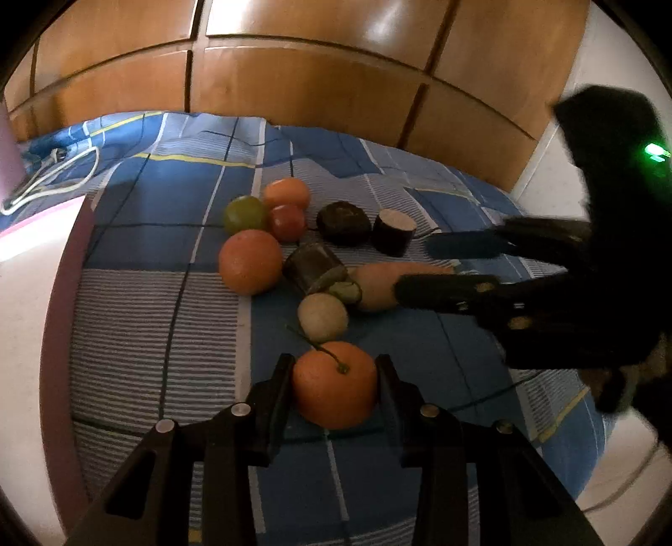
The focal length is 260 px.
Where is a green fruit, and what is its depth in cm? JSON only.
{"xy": [246, 213], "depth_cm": 16.5}
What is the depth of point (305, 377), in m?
0.097
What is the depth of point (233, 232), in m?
0.169
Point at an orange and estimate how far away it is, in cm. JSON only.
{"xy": [332, 399], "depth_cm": 9.2}
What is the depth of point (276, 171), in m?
0.244
